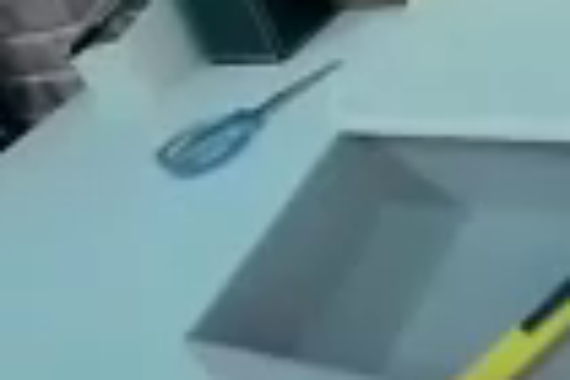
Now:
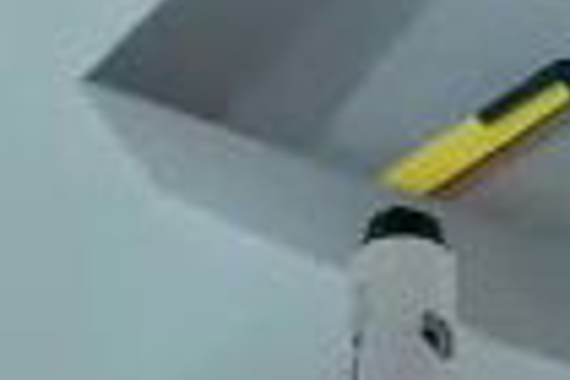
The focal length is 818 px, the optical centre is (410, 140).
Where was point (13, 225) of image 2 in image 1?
out of view
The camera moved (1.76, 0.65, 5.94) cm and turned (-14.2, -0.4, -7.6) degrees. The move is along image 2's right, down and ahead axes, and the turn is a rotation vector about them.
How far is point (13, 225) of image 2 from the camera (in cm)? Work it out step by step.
In image 1: out of view, so can't triangulate
Depth ≈ 30.0 cm
